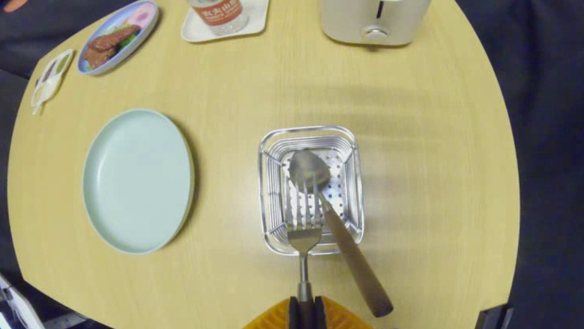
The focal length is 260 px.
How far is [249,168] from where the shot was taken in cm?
29.8

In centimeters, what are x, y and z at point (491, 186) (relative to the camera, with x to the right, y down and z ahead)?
(25.8, 2.4, 25.8)

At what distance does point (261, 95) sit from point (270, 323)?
28.4cm

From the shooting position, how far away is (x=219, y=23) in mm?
294

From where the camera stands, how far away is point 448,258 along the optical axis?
0.822 ft

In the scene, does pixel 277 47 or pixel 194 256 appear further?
pixel 277 47

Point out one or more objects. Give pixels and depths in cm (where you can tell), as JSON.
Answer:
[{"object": "pale green plate", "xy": [138, 178], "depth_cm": 30.3}, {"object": "spoon", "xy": [325, 204]}, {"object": "fork", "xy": [304, 240]}, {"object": "wire cutlery holder", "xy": [350, 160]}, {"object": "round wooden table", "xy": [430, 136], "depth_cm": 27.8}]

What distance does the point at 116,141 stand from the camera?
1.022ft

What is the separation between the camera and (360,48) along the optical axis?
0.307 metres

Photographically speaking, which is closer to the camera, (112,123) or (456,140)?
(456,140)

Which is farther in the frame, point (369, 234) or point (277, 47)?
point (277, 47)

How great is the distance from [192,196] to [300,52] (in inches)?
9.83

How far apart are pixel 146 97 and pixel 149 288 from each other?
0.318 meters

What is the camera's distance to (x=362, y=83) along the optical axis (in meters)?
0.300

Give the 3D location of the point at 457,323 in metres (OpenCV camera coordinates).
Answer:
(0.228, 0.246, 0.229)

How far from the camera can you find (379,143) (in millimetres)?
284

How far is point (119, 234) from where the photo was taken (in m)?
0.289

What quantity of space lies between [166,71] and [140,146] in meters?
0.137
